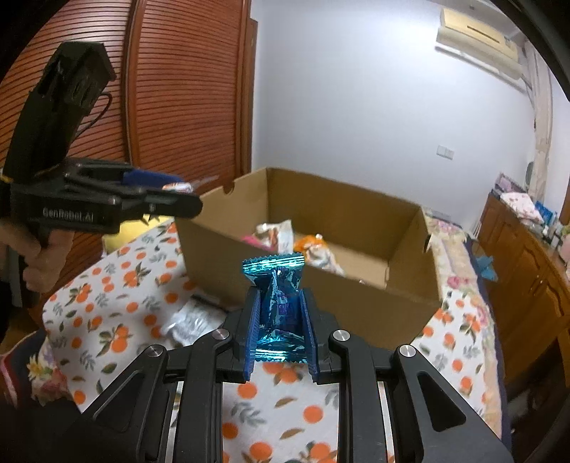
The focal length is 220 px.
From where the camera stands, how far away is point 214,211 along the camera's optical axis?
317 millimetres

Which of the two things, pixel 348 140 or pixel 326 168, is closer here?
pixel 348 140

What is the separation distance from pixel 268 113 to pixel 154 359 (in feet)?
7.850

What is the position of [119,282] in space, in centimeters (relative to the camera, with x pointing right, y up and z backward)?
(-26.9, -7.9, -29.1)

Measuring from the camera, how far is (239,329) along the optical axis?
84mm

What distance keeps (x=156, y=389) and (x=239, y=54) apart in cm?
141.7

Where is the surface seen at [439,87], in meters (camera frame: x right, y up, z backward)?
(1.376, 1.283, -1.166)

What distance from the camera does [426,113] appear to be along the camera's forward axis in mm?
1360

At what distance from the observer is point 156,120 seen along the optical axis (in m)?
0.709

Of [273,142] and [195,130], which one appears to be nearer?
[195,130]

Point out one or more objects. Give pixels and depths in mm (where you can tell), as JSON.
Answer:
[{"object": "orange-print bed cover", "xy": [118, 284], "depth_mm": 287}, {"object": "open cardboard box", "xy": [320, 299]}, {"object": "small shiny blue packet", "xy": [280, 306], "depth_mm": 112}]

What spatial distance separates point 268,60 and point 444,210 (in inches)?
91.13

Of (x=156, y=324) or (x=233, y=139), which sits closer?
(x=156, y=324)

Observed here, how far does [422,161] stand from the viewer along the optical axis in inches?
62.86

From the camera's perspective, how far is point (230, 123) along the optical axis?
3.704 ft

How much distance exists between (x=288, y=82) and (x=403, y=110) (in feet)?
3.694

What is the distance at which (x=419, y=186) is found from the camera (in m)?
1.723

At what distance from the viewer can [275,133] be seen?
83.80 inches
